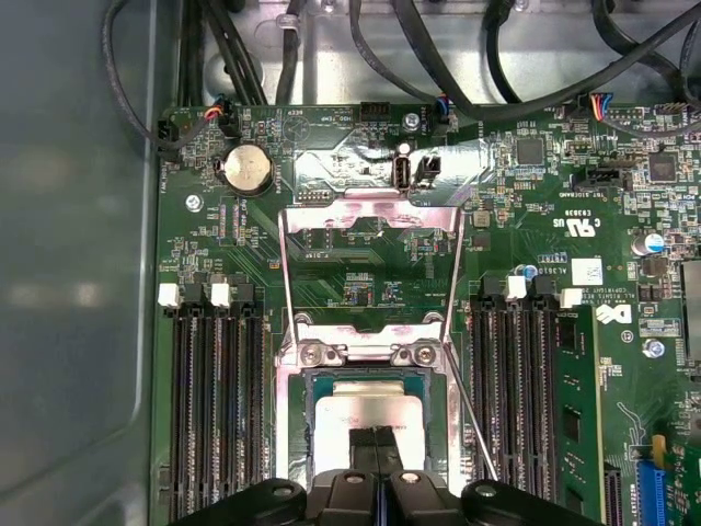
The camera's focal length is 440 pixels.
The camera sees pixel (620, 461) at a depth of 18 cm.
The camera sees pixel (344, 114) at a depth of 19 cm.
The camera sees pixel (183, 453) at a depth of 18 cm.
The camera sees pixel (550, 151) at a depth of 19 cm.
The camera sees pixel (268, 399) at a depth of 18 cm.
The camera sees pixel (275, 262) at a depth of 19 cm.
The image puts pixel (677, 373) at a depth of 18 cm.
